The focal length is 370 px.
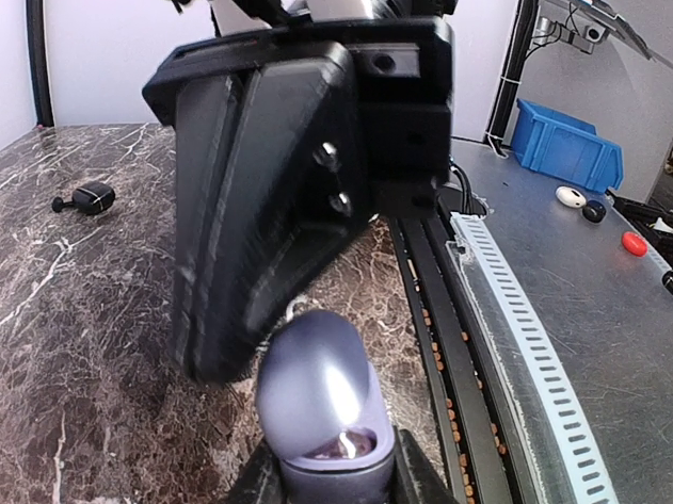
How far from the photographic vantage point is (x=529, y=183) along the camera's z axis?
575mm

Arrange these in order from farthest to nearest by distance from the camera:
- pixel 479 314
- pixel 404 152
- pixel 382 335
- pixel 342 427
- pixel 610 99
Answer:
pixel 610 99 > pixel 479 314 > pixel 382 335 > pixel 404 152 > pixel 342 427

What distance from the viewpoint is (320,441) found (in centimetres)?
6.7

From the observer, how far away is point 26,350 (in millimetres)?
200

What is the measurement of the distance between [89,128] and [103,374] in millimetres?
589

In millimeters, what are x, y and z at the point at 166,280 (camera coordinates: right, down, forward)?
(-143, 24, 287)

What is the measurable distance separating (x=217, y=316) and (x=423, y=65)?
8.3 centimetres

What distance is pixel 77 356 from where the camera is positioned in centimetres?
21.0

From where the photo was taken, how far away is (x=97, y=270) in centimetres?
28.3

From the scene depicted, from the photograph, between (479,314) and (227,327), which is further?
(479,314)

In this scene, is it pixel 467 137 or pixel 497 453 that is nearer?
pixel 497 453

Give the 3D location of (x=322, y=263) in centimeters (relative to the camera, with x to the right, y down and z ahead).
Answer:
(-0.4, 0.4, 11.2)

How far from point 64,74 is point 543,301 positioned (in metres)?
0.96

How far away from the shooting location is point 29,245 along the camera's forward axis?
29.1 centimetres

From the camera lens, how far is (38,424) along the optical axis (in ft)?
0.53

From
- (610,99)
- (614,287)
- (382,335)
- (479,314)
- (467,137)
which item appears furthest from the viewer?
(610,99)

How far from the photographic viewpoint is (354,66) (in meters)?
0.10

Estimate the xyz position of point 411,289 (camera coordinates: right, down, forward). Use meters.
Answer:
(0.067, 0.033, 0.322)

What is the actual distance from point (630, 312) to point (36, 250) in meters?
0.65

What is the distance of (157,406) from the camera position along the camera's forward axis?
7.74 inches

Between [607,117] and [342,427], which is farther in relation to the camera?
[607,117]

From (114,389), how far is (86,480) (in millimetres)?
66

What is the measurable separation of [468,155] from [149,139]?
0.57 m
